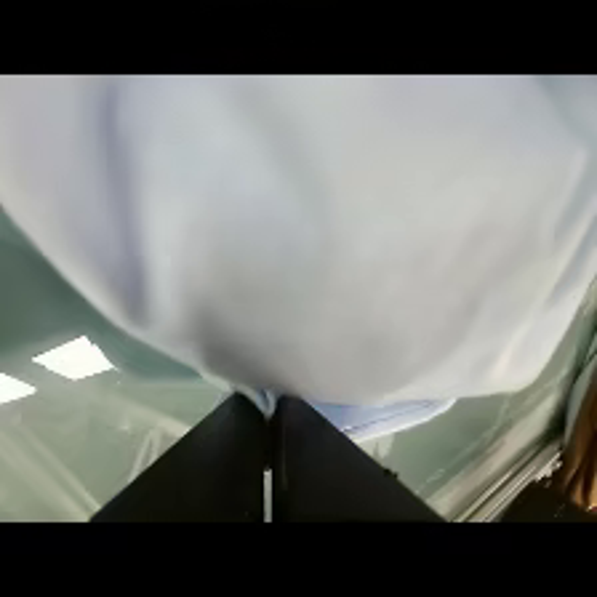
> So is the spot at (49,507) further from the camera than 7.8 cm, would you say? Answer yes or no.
yes
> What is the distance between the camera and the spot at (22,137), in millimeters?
Approximately 129 mm.
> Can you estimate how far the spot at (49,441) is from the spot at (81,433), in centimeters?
Around 0.9 cm, point to point.
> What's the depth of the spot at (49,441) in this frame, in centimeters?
16.4 cm, roughly.
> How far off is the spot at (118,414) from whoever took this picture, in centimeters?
Approximately 17.7 cm.
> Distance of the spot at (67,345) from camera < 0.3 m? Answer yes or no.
yes
